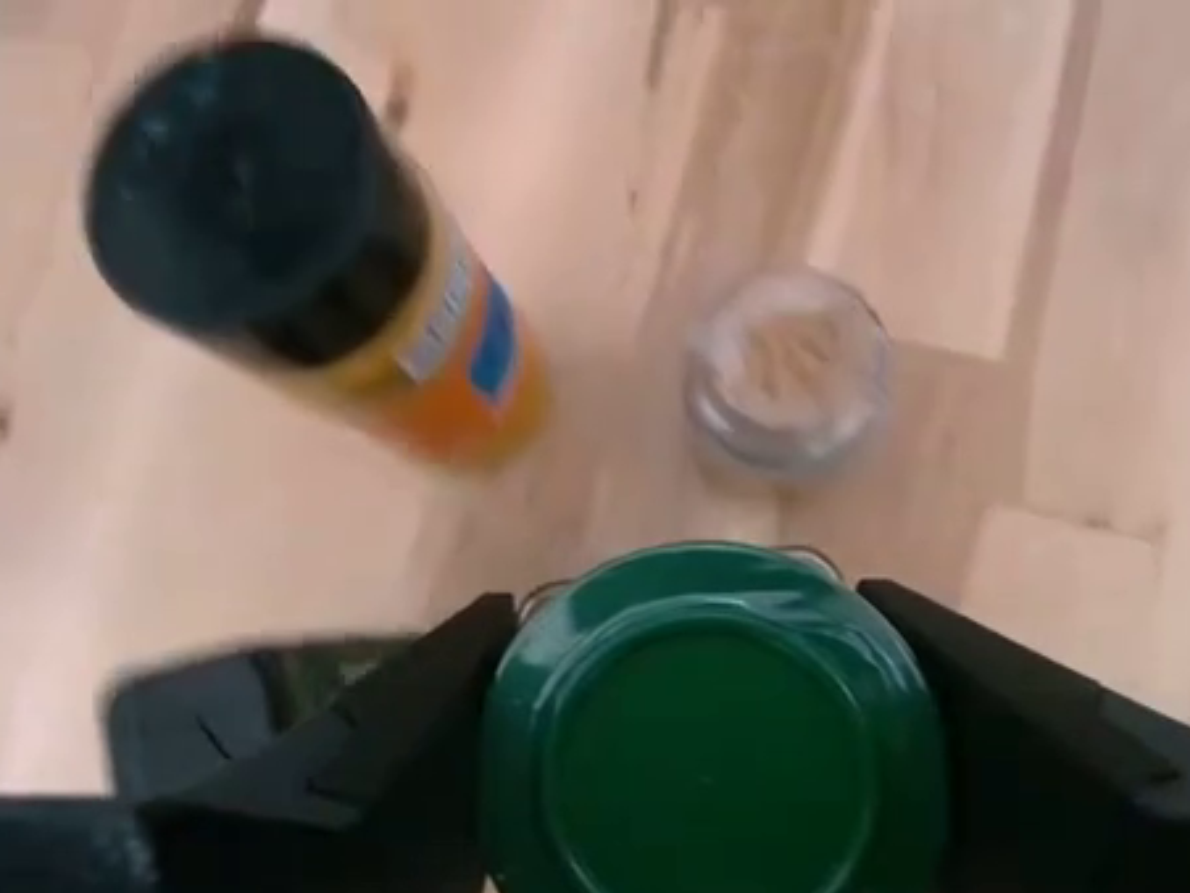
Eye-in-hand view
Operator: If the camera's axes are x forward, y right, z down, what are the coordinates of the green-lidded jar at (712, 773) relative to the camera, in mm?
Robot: 77, 10, 26
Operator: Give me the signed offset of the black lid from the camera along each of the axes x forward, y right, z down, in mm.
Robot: 118, -51, -45
